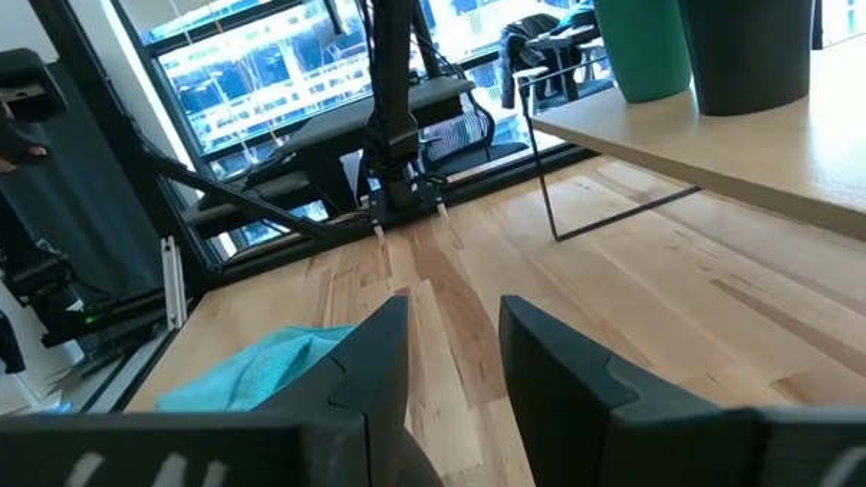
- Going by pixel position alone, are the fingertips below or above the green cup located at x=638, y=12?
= below
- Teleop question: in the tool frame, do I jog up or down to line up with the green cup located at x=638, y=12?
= up
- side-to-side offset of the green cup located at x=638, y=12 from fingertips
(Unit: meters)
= right by 0.162
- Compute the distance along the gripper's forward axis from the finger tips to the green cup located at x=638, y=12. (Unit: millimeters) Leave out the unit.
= 303
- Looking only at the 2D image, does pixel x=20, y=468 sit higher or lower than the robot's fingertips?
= lower
